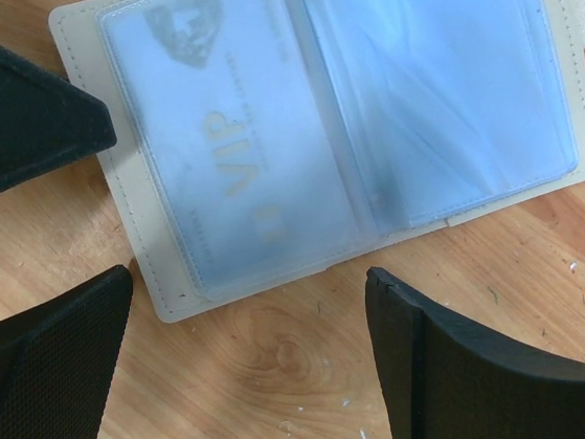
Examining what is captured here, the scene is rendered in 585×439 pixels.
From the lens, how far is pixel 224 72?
138 millimetres

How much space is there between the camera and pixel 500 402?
66 millimetres

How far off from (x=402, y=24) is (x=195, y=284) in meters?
0.11

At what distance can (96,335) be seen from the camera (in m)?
0.12

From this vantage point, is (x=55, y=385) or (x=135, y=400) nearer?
(x=55, y=385)

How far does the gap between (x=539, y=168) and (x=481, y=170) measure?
0.062 ft

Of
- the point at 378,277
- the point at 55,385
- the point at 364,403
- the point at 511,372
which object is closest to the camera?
the point at 511,372

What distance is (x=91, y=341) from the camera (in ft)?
0.37

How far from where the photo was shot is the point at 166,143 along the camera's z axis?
0.460ft

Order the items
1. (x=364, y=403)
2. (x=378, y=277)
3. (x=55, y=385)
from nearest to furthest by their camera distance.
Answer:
(x=55, y=385)
(x=378, y=277)
(x=364, y=403)

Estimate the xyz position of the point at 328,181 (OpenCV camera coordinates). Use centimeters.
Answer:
(1.1, -1.2, 14.6)

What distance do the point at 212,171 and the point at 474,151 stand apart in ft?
0.28

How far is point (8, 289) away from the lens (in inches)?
5.83

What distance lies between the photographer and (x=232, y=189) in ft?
0.47

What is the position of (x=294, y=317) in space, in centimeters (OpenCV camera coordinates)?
(0.0, 3.4, 15.8)

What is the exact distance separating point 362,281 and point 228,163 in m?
0.06

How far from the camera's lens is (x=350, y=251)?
0.15 metres

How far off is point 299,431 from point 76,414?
0.09 meters

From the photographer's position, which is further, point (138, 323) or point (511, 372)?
point (138, 323)

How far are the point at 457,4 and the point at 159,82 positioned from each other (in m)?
0.10

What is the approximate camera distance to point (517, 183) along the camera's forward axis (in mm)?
150

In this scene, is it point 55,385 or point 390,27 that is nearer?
point 55,385

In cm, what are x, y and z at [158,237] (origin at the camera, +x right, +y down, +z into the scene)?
(-4.4, 0.6, 14.6)
